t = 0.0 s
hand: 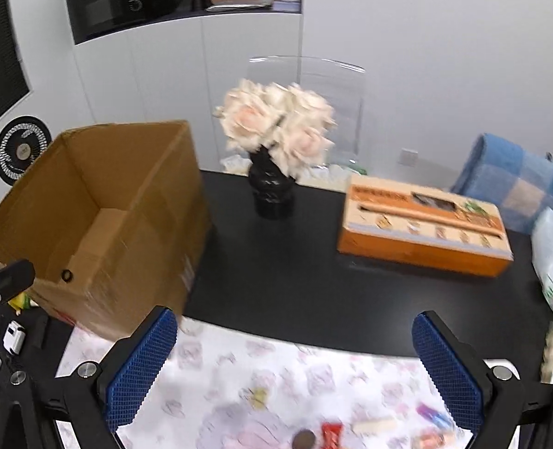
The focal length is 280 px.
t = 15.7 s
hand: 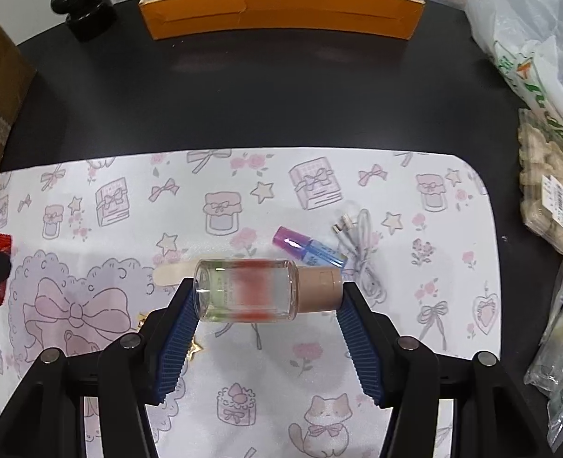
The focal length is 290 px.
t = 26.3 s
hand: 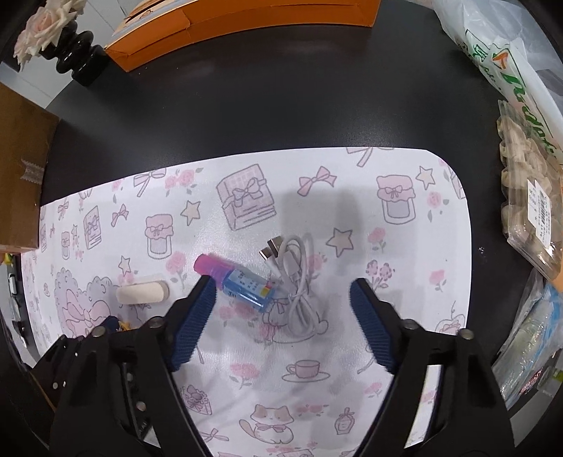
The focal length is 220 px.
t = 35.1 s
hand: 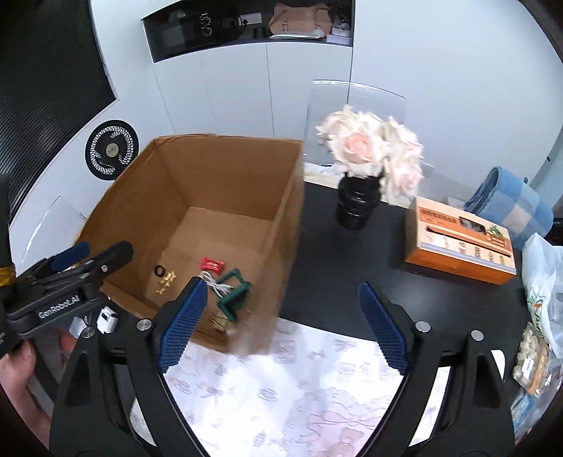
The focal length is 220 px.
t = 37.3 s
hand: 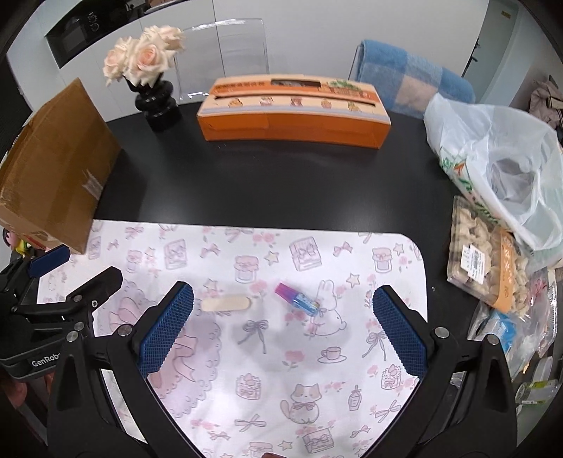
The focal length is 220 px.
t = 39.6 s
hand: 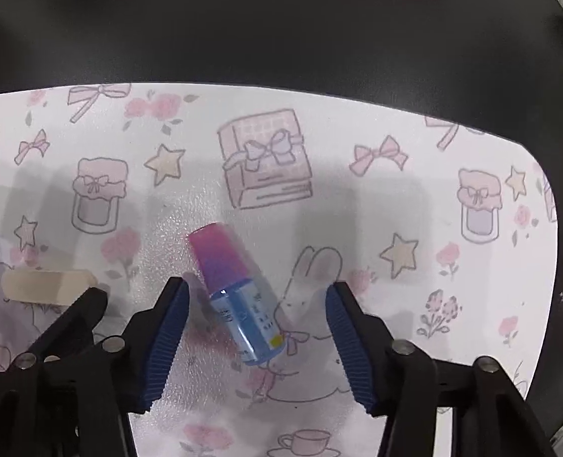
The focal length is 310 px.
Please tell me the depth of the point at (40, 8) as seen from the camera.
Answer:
132mm
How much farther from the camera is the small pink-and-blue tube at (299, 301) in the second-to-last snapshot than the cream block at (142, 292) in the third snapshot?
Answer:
95mm
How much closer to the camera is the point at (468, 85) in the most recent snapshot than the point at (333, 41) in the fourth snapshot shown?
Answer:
623mm
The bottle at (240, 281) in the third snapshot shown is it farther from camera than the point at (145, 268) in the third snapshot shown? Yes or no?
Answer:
No
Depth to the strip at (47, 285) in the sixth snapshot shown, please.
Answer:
116mm
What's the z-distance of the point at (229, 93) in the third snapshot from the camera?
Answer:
167mm
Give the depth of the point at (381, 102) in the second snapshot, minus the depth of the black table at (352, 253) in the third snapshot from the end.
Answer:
-166mm
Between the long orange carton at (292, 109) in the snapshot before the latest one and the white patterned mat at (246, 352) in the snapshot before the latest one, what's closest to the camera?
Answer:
The white patterned mat
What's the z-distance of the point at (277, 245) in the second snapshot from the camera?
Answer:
225mm
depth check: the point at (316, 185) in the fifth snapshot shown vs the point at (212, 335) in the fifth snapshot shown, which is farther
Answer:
The point at (316, 185) in the fifth snapshot shown
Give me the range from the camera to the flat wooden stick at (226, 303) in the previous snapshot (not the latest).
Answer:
252mm
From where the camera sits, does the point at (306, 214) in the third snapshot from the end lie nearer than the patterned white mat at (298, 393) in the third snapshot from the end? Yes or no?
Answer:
No
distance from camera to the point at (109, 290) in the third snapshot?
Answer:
161mm
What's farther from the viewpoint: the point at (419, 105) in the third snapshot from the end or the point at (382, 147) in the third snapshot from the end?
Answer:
The point at (419, 105) in the third snapshot from the end
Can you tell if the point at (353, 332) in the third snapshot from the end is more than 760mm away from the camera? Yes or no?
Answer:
No
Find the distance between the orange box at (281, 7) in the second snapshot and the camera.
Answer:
253mm
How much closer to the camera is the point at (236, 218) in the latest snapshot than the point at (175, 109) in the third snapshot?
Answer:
43mm
